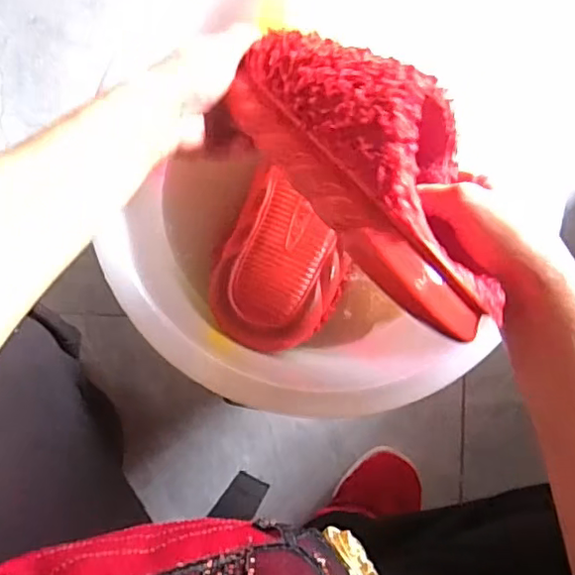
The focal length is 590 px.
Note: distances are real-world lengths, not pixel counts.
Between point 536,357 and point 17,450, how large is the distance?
0.991ft

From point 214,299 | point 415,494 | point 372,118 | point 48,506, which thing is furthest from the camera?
point 415,494

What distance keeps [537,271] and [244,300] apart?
234 mm

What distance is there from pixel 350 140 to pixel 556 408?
0.19 meters

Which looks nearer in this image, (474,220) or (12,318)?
(12,318)

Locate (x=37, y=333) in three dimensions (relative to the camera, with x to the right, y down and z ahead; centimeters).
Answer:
(-15.0, 2.8, 35.2)

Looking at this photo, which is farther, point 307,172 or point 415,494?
point 415,494

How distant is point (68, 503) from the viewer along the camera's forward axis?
0.37 m

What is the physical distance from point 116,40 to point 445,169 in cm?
43.7

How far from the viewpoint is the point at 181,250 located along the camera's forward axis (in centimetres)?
51.2

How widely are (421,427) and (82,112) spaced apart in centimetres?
52.0

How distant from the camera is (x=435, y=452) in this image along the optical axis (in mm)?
682

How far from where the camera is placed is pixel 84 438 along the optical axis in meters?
0.39

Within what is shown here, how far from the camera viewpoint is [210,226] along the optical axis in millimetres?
511

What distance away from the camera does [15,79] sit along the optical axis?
646 mm

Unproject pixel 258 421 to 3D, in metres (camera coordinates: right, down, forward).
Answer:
(-0.033, 0.153, 0.671)

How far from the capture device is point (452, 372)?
402 millimetres

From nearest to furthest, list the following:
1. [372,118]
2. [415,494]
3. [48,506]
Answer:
[372,118] → [48,506] → [415,494]

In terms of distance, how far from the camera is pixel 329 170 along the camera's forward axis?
328 millimetres

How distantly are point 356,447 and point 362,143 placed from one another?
0.45 metres

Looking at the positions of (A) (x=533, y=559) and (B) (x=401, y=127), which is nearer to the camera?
(B) (x=401, y=127)

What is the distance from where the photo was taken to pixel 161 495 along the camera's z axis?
657 mm

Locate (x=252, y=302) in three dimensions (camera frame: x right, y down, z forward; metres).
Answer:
(-0.029, 0.013, 0.481)
